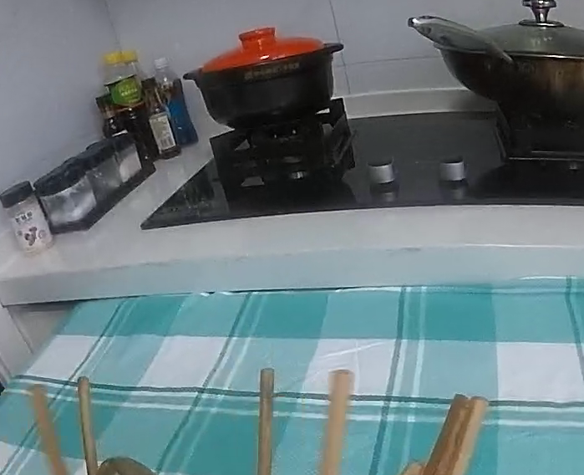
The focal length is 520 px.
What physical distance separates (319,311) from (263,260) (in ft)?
0.279

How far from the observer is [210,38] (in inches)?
40.24

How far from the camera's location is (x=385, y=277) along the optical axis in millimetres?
522

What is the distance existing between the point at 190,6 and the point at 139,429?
34.72 inches

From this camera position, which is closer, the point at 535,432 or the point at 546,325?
the point at 535,432

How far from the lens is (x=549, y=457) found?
30.7cm

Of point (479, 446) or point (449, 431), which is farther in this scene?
point (479, 446)

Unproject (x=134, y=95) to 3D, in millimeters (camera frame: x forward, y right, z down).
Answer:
(974, -306, -295)

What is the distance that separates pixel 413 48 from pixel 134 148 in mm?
559

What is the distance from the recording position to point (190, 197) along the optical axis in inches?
29.32

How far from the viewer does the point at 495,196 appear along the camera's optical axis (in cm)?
56.4

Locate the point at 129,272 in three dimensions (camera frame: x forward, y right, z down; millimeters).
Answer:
(611, -200, 38)

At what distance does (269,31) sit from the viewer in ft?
2.443

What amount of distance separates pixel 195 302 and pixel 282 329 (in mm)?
127

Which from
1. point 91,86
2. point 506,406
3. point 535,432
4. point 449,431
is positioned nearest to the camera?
point 449,431

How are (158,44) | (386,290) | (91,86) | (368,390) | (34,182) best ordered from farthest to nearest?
(158,44), (91,86), (34,182), (386,290), (368,390)

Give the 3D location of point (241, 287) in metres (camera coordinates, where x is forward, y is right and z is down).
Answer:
(0.578, -0.058, 0.056)

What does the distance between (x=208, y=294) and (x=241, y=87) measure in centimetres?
30.9

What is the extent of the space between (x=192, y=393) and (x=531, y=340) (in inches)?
12.33

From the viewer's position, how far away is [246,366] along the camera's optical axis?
468 millimetres

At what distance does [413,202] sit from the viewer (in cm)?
58.3

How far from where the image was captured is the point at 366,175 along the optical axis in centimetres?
68.4

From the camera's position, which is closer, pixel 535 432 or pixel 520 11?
pixel 535 432
